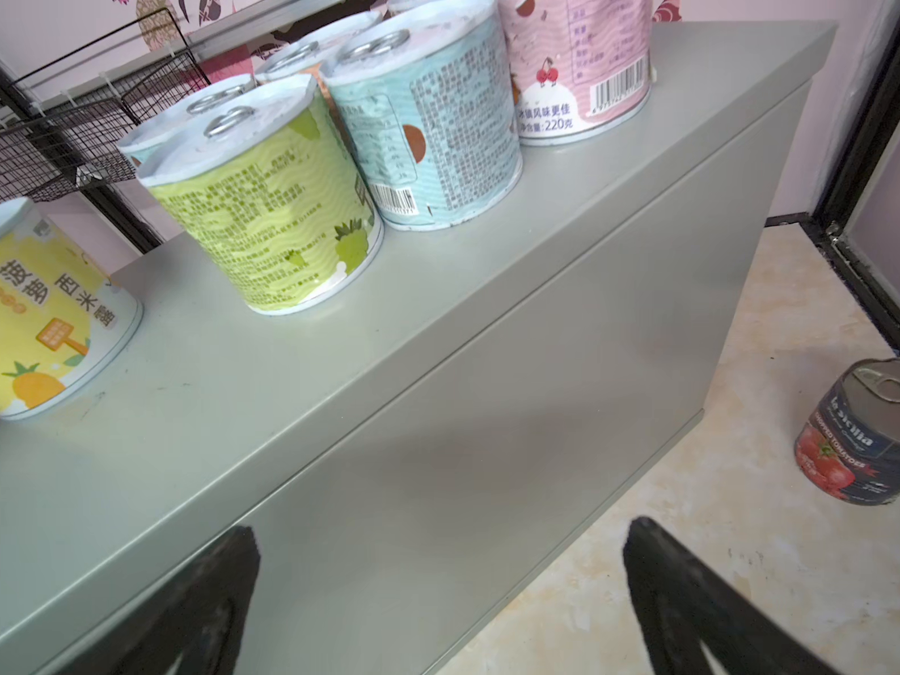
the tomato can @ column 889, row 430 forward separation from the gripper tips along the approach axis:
0.15 metres
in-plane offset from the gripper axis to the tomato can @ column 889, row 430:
right 0.33 metres / down 0.10 metres
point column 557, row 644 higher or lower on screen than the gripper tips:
lower
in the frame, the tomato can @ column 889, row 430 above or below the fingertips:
above
